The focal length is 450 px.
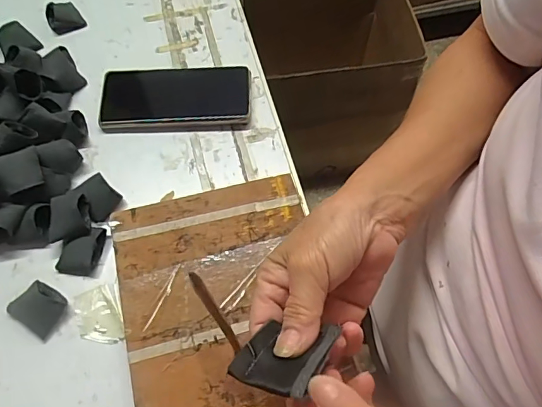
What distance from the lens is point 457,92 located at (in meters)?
0.330

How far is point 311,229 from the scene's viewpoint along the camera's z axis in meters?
0.274

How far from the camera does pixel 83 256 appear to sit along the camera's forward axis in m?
0.414

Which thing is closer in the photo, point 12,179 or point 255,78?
point 12,179

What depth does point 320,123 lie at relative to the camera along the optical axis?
108.2 cm

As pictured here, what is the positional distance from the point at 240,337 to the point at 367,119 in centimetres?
84.7

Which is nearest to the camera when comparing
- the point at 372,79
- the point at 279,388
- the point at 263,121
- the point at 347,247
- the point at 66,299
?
the point at 279,388

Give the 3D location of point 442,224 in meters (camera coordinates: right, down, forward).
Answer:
(0.128, 0.015, 0.336)

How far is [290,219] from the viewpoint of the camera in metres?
0.429

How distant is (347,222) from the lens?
0.270m

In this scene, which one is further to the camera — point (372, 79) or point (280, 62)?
point (280, 62)

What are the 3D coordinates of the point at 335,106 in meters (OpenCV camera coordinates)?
(0.146, -0.221, 1.026)

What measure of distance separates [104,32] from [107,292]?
32.6cm

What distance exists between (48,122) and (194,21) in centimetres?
22.4

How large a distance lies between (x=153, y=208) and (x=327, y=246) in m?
0.223

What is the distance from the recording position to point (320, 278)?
25.9 cm

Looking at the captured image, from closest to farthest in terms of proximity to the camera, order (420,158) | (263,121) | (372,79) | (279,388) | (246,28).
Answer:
(279,388) < (420,158) < (263,121) < (246,28) < (372,79)

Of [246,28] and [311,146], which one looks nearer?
[246,28]

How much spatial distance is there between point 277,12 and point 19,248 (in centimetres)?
90.8

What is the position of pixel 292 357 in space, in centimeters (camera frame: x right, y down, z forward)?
(1.2, 8.4, 24.7)

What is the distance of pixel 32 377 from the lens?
37.4cm

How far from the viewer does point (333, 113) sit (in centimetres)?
104.3

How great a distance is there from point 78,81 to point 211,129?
0.536 ft
